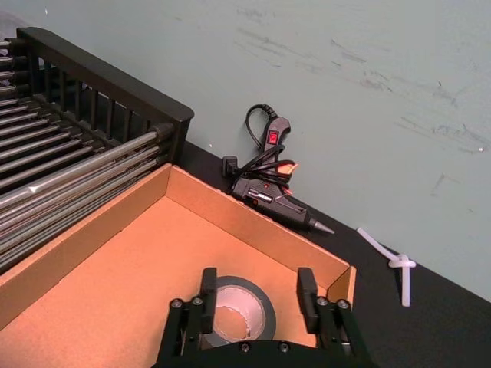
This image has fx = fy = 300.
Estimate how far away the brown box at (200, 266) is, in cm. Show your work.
True size ≈ 24.4 cm
Edge pixels: (15, 266), (349, 266)
Size in the image = 349 − 15 = 334 px
Distance = focal length × true size ÷ size in the image = 300 × 24.4 ÷ 334 = 21.9 cm
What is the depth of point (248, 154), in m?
0.387
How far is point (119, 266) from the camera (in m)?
0.235
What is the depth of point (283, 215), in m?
0.330
